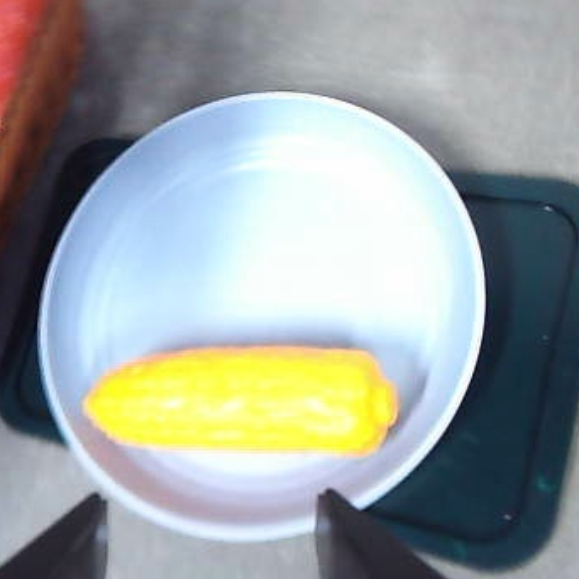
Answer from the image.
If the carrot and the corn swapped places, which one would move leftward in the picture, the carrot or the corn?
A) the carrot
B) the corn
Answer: B
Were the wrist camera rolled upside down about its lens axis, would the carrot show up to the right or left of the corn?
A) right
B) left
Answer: A
